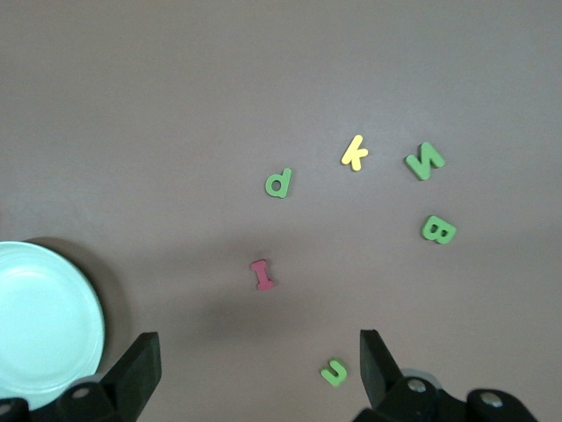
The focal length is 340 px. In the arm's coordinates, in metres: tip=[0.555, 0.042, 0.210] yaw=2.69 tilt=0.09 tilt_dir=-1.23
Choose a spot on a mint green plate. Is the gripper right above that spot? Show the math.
Mint green plate: pixel (51, 316)
Going straight down, the gripper lands at: (284, 257)
Gap right in the picture: about -0.270 m
Gap up in the picture: about -0.069 m
Picture right, in the arm's axes = (cos(yaw), sin(yaw)) = (cos(2.69), sin(2.69)) = (-0.900, 0.436)
Picture up, in the arm's axes = (-sin(yaw), cos(yaw)) = (-0.436, -0.900)
Move = gap right * picture right + gap up * picture up = -0.270 * (-0.900, 0.436) + (-0.069) * (-0.436, -0.900) = (0.273, -0.056) m
Goal = tip + move = (0.555, 0.042) + (0.273, -0.056) = (0.828, -0.014) m
Distance to move = sqrt(0.273^2 + (-0.056)^2) = 0.279 m
Lined up (within 0.02 m)? 0.279 >= 0.02, so no
